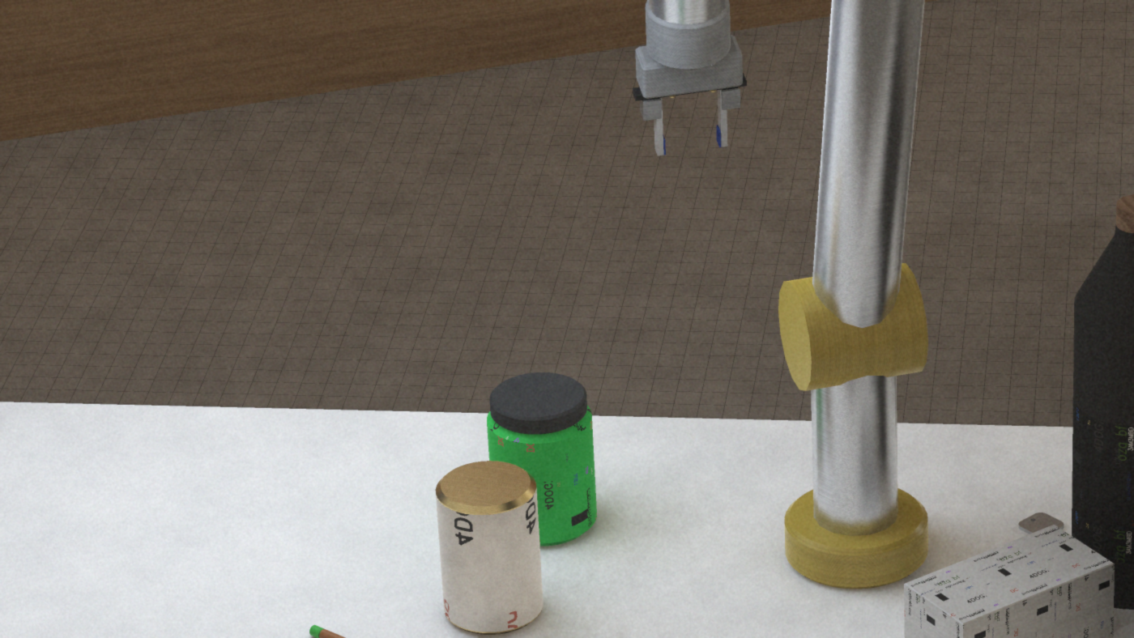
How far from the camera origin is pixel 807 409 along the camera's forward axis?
4608mm

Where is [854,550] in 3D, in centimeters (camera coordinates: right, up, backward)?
(21.3, -17.2, -311.2)

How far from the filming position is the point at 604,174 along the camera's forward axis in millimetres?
5149

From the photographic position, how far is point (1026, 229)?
4.96 metres

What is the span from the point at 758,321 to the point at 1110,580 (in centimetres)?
179.3

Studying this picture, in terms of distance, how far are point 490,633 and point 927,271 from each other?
187.4 cm

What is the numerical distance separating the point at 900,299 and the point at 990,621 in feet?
0.82

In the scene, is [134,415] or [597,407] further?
[597,407]

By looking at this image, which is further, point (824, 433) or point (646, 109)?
point (646, 109)

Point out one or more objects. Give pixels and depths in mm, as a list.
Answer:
- jar [548,448]: 3158 mm

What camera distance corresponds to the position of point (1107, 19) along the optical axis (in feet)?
17.99

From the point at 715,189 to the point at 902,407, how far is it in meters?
0.59

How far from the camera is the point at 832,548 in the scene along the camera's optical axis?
3.12 metres

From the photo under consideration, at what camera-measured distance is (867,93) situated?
2898 mm

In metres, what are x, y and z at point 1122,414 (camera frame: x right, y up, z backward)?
(0.398, -0.069, -3.011)

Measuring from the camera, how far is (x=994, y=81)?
5.33m

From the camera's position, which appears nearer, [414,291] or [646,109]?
[646,109]

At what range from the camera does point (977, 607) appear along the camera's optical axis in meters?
2.97
